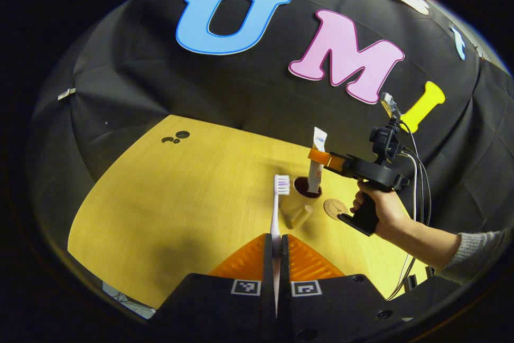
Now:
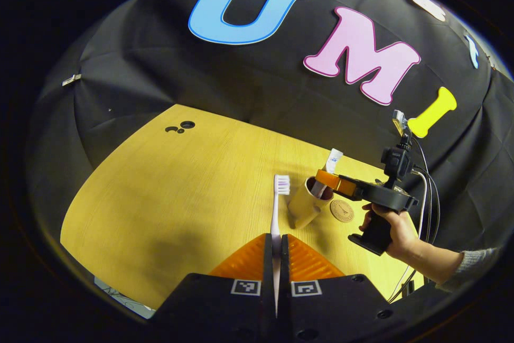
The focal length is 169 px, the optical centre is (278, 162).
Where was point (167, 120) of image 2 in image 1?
[162, 131]
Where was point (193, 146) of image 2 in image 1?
[189, 155]
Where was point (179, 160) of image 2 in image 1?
[176, 169]
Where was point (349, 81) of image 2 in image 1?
[334, 83]
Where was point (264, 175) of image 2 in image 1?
[258, 179]
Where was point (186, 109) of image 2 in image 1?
[180, 119]
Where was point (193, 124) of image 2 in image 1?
[187, 134]
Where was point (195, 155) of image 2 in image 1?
[191, 163]
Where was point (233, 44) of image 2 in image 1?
[220, 54]
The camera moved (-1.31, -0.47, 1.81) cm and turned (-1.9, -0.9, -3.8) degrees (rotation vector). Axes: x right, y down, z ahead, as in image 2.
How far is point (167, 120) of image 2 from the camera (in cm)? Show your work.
In image 1: (162, 131)
Lens distortion: too large to triangulate
Depth by eye ≈ 49.4 cm
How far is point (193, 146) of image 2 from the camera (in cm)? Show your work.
In image 1: (189, 155)
Lens distortion: too large to triangulate
Depth by eye ≈ 45.8 cm
